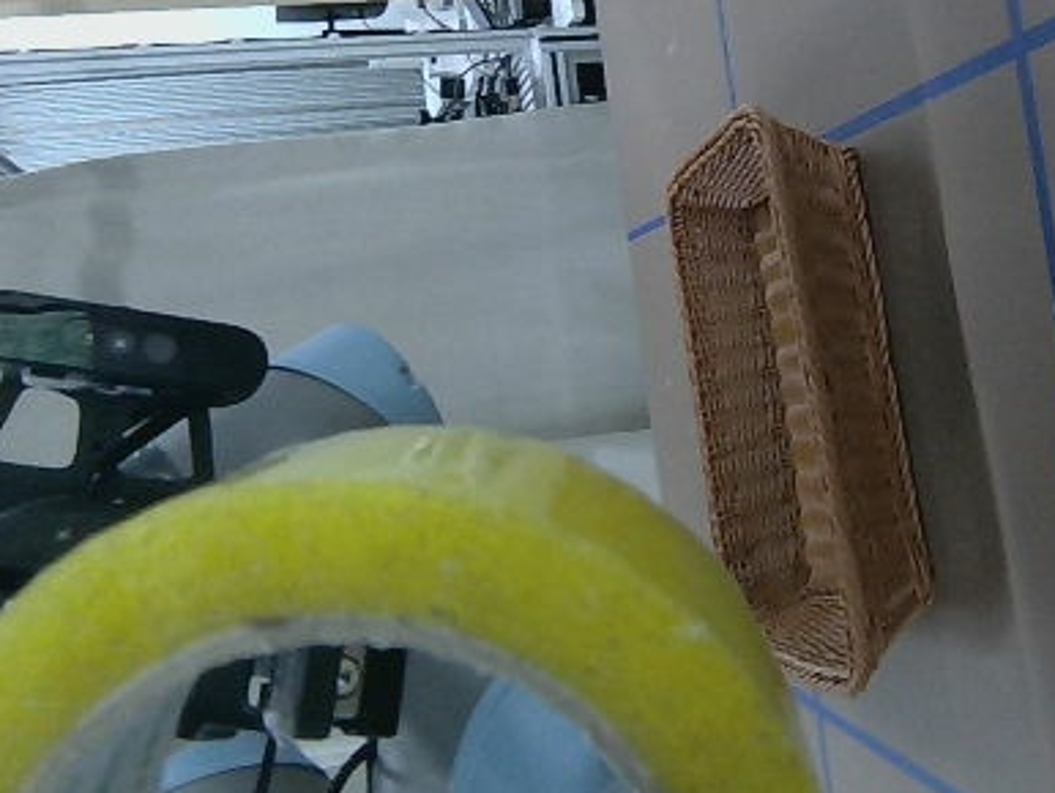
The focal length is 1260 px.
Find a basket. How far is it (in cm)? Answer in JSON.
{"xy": [793, 466], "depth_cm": 88.0}
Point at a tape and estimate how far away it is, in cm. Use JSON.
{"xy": [482, 548], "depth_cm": 11.1}
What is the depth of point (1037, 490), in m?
0.608
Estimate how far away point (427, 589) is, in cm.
11.1
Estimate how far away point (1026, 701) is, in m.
0.638
